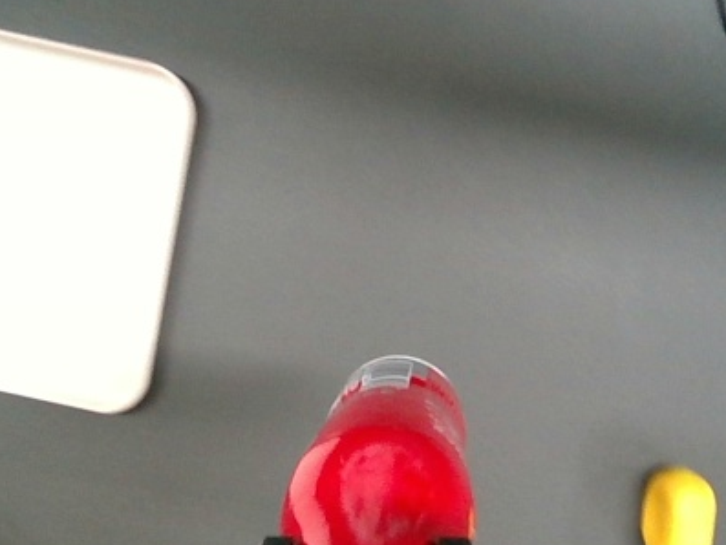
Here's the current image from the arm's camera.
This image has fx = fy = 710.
Query: What depth does the camera see the surface at 154,335 at?
Result: Around 56 centimetres
Query: From where this photo was taken, how far away is the surface at 450,297?
Result: Around 55 centimetres
Query: Quick one: depth of the surface at 428,346?
Result: Around 55 centimetres
